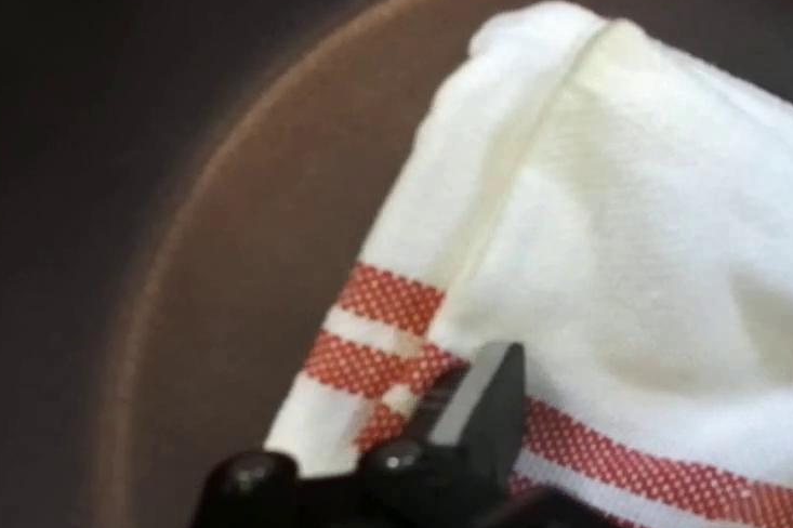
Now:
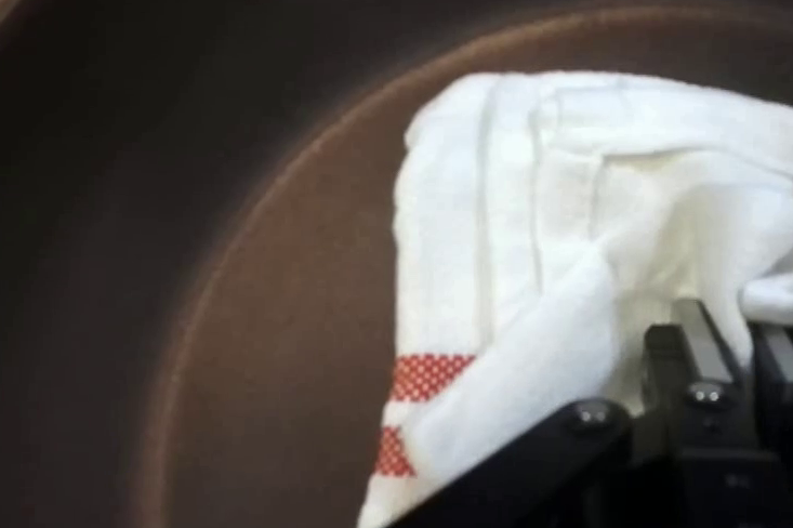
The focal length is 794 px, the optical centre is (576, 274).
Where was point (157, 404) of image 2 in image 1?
[135, 282]
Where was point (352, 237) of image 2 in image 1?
[381, 132]
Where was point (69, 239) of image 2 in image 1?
[61, 80]
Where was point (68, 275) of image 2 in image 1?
[54, 121]
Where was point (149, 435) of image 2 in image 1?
[122, 315]
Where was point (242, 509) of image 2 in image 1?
[217, 410]
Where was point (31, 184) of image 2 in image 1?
[27, 6]
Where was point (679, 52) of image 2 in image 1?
out of view
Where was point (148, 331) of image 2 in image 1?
[136, 200]
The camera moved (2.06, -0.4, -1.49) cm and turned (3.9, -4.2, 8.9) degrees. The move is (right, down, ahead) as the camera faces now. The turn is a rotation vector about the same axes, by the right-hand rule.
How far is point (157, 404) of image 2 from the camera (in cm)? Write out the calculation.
Match in image 1: (135, 282)
Lens distortion: small
Corrected for the turn = (135, 282) rotated by (-3.9, 4.2, -8.9) degrees = (216, 396)
Parallax in x = 216 - 157 = 59 px
Pixels from centre = 216 - 576 = -360 px
Depth = (focal length * move right - pixels from centre * move ahead) / parallax = (794 * 2.06 - (-360) * (-1.49)) / 59 = (1635.64 - 536.4) / 59 = 1099.24 / 59 = 18.6 cm
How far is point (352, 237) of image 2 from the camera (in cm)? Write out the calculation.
Match in image 1: (381, 132)
Lens distortion: small
Corrected for the turn = (381, 132) rotated by (-3.9, 4.2, -8.9) degrees = (428, 215)
Parallax in x = 428 - 352 = 76 px
Pixels from centre = 428 - 576 = -148 px
Depth = (focal length * move right - pixels from centre * move ahead) / parallax = (794 * 2.06 - (-148) * (-1.49)) / 76 = (1635.64 - 220.52) / 76 = 1415.12 / 76 = 18.6 cm
